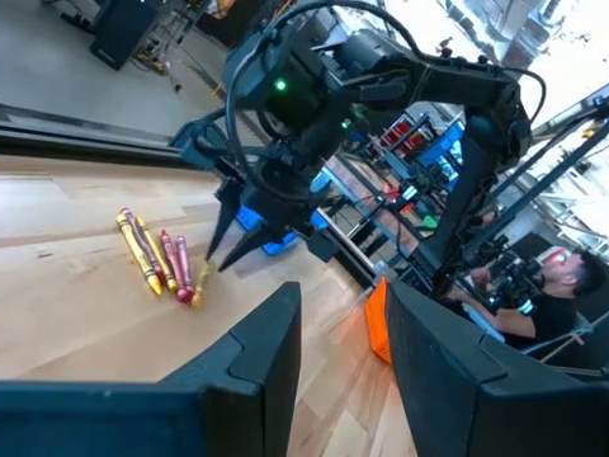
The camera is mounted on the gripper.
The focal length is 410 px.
What's the lateral misalignment of the yellow crayon near 123,222 relative to the jaws? -> 18.5 cm left.
Please report the left/right offset of the red crayon near 185,291 from the gripper. -> 12.4 cm left.
Would the gripper still be short of the red crayon near 185,291 after advancing 49 cm in the direction it points? (Y/N) -> N.
